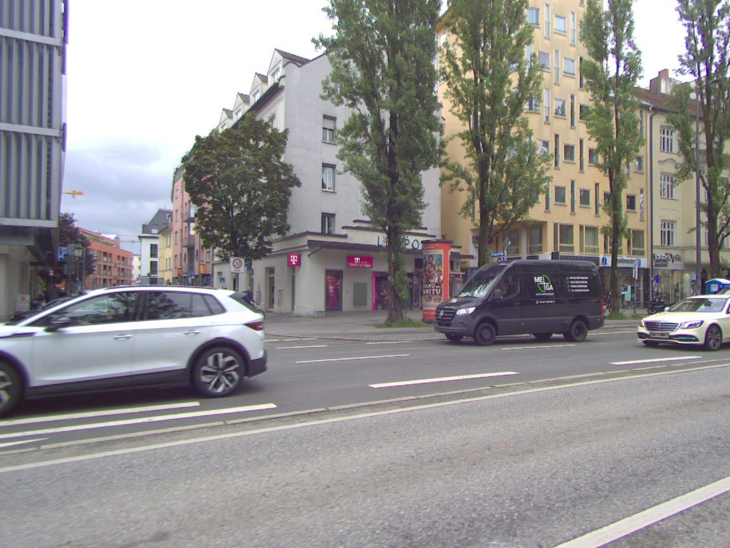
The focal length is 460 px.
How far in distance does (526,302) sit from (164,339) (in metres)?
11.4

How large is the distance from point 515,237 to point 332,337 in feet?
90.7

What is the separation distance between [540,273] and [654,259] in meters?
28.0

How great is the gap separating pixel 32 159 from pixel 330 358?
60.8 feet

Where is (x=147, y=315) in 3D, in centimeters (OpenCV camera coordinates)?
(-306, 56, 648)

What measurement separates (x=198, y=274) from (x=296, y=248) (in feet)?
84.2

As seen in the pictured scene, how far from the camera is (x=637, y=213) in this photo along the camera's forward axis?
37151 millimetres

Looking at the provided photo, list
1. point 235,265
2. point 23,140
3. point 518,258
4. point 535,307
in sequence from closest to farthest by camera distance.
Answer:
point 535,307 → point 23,140 → point 235,265 → point 518,258

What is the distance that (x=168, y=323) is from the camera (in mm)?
6538

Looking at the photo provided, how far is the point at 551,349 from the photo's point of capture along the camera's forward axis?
12.1 meters

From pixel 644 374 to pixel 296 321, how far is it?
18.9ft

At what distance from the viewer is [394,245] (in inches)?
849

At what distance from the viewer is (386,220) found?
20.8 metres

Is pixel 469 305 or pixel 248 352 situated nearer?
pixel 248 352

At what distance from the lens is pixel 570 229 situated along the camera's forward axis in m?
34.4

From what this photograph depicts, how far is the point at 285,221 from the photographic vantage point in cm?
2688

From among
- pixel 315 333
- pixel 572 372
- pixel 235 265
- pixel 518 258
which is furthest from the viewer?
pixel 518 258

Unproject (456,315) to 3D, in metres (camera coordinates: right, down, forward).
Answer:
(2.83, 1.23, 14.37)

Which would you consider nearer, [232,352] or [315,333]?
[232,352]

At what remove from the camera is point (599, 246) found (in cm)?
3536

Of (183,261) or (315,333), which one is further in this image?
(183,261)

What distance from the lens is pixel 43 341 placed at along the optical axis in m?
5.82

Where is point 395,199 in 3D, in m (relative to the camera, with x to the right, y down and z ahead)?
(1.35, -3.18, 20.72)
